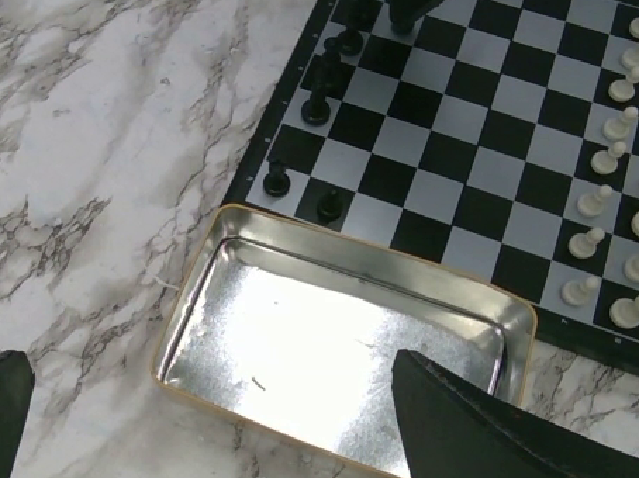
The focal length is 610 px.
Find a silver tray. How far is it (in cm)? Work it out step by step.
Position in the image: (306, 301)
Edges: (311, 444), (387, 249)
Span in the image = √((387 − 311)² + (444 − 249)²) = 209 px
Real span ≈ 12.3 cm
Depth = focal length × real span / span in the image = 610 × 12.3 / 209 = 35.9 cm
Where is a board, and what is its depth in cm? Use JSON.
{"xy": [455, 145], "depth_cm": 40.6}
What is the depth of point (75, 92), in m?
0.448
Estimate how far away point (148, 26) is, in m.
0.468
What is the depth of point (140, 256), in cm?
40.2
